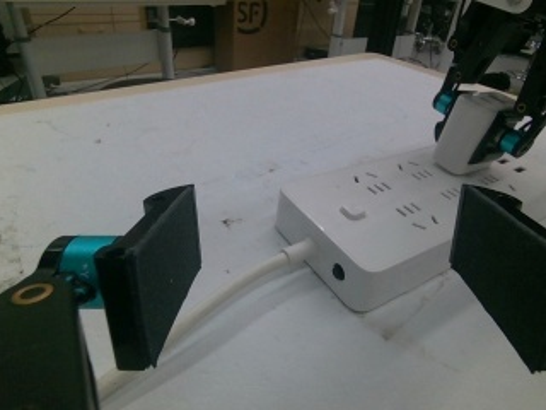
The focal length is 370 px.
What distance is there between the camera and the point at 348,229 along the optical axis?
19.7 cm

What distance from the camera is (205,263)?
21.0cm

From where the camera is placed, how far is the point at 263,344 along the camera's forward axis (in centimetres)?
17.1

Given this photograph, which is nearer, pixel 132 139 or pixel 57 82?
pixel 132 139

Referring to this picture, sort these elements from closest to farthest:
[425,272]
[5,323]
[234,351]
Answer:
[5,323], [234,351], [425,272]

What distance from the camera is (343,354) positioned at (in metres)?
0.169

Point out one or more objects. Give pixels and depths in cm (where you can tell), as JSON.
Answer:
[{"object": "white cord", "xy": [239, 286]}, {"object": "strip", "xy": [384, 231], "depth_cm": 19.7}]

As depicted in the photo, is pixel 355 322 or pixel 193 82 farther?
pixel 193 82

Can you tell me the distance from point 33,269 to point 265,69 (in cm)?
42.7

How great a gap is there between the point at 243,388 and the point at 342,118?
1.035 feet

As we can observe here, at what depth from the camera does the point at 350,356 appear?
168 mm

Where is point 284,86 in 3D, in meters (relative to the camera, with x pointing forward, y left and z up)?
(0.478, -0.015, 0.153)

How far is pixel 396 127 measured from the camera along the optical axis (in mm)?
395

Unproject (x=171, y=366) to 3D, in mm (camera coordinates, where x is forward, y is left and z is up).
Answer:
(160, 43, -69)

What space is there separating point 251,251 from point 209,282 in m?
0.033

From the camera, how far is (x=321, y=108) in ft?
1.393

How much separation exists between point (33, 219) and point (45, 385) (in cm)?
21.9

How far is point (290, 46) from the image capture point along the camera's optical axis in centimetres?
269.4
